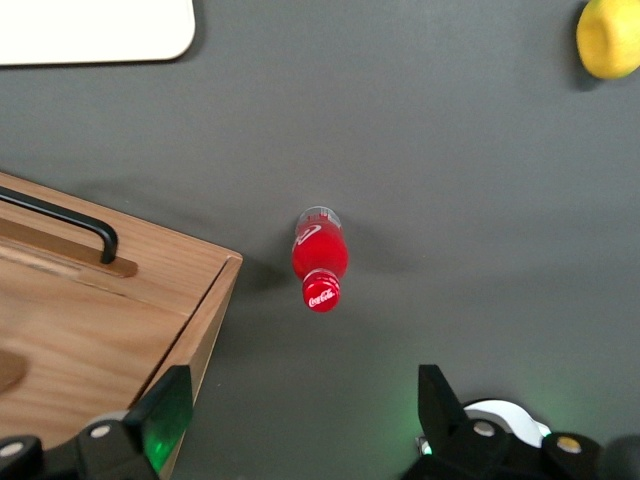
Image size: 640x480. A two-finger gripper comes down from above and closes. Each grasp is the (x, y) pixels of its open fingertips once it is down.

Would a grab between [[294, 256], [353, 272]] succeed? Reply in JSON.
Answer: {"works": true}

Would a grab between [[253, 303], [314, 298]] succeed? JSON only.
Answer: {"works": false, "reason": "finger_hits_object"}

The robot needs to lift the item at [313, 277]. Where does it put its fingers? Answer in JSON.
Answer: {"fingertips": [[288, 283], [350, 276]]}

